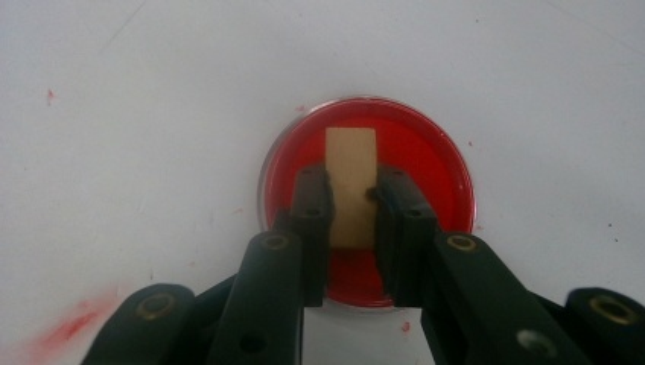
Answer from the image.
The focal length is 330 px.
the depth at the spot at pixel (180, 184)?
Answer:
5.1 inches.
How far off is the small tan rectangular wooden block near (350, 183) from whoever took this picture?
Answer:
3.8 inches.
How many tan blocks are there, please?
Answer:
Just one.
How far into the scene is the spot at pixel (346, 184), counting from the camera?
Answer:
3.8 inches.
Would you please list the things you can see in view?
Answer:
I can see a dark gripper, a tan rectangular block, a round red dish and a white surface with red marks.
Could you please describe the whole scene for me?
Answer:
A dark two-fingered gripper reaches in from the bottom of the photo and has its fingers on either side of a tan rectangular block. Beneath the block is a round dish that looks red, resting on a white surface. The surface has some red smudges and specks on it.
